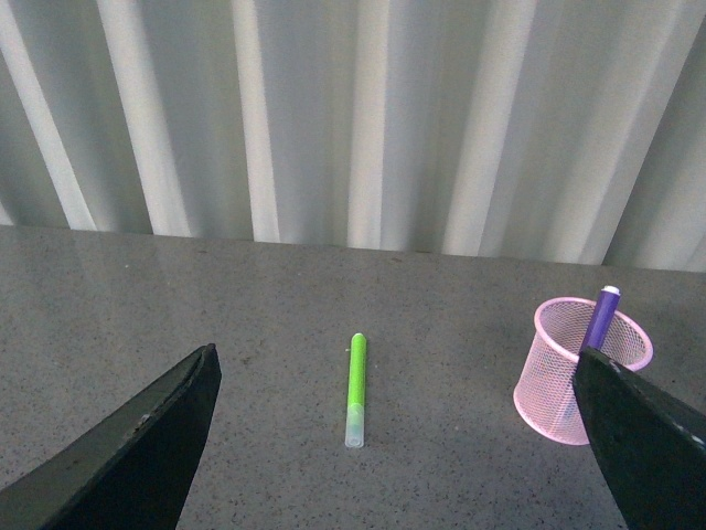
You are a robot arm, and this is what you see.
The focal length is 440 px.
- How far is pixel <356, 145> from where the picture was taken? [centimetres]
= 59.6
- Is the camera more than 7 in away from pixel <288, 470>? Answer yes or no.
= Yes
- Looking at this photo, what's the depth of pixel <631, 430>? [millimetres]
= 81
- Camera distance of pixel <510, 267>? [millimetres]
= 644
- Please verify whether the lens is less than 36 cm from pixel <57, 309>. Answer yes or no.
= No
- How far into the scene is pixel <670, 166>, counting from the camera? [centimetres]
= 61.1
